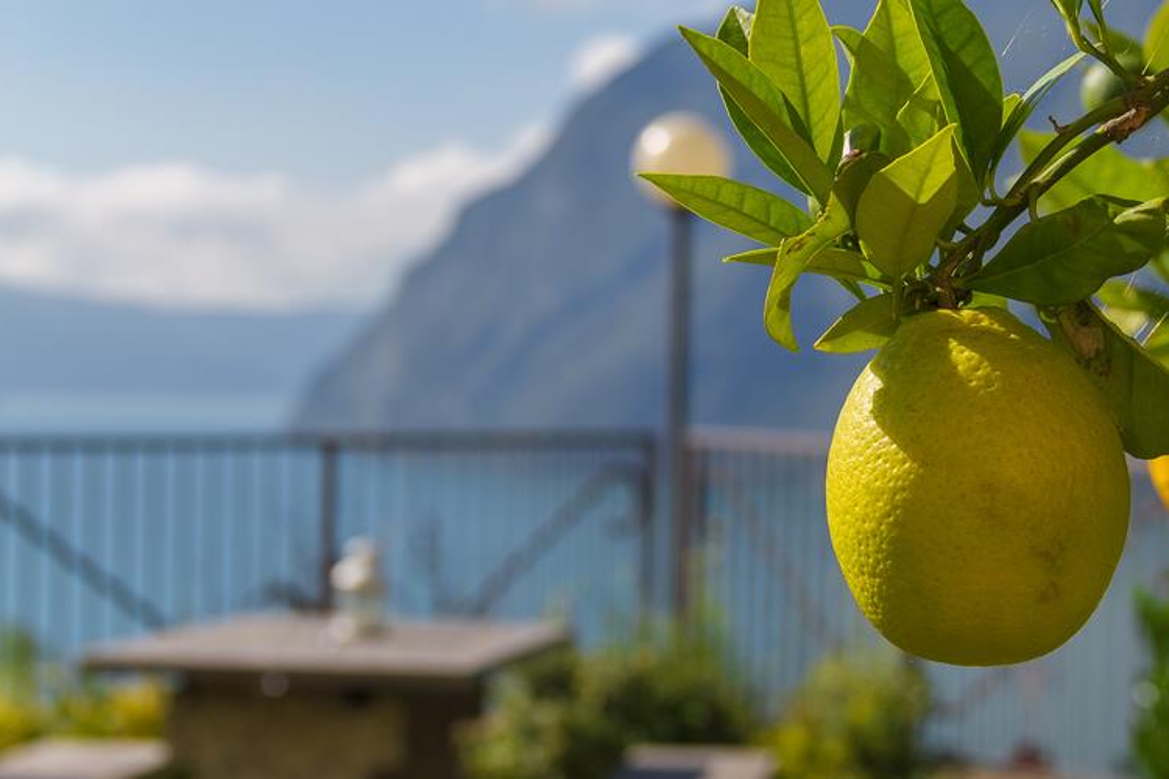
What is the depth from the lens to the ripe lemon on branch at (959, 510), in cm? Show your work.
Edge pixels: (977, 309), (977, 666)
Physical size across the line of sight ≈ 8.7 cm
Size in pixels = 666 - 309 = 357 px
Focal length ≈ 1450 px
Depth = focal length · physical size / size in pixels = 1450 · 8.7 / 357 = 35.3 cm
